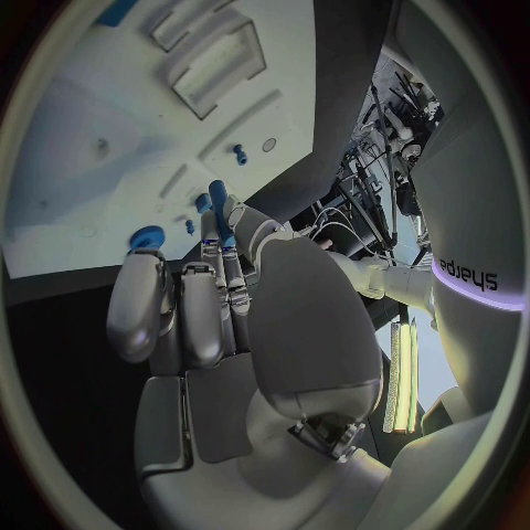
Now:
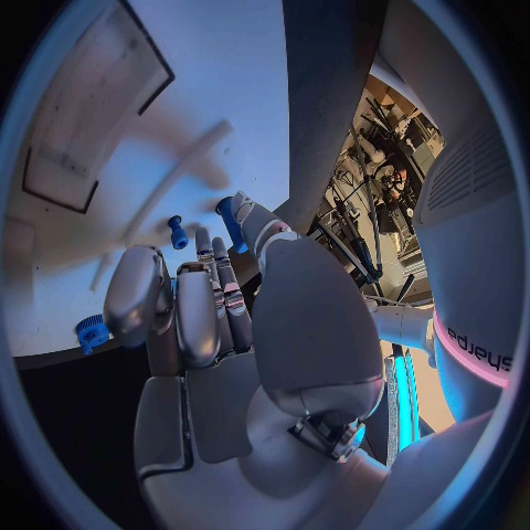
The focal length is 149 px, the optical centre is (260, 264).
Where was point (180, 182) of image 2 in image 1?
[247, 121]
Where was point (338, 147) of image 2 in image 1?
[356, 112]
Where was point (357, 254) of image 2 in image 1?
[374, 221]
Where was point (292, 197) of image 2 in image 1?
[315, 150]
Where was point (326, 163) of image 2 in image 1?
[345, 126]
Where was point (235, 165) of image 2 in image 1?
[280, 116]
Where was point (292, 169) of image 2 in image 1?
[317, 126]
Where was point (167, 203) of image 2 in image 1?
[236, 133]
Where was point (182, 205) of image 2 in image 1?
[244, 137]
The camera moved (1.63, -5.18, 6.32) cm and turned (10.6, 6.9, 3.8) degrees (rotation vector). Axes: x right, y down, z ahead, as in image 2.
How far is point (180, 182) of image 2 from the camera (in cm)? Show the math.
Same point in image 1: (247, 121)
Lens distortion: too large to triangulate
Depth ~ 8.9 cm
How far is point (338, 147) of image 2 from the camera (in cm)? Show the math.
Same point in image 1: (356, 112)
Lens distortion: too large to triangulate
Depth ~ 19.1 cm
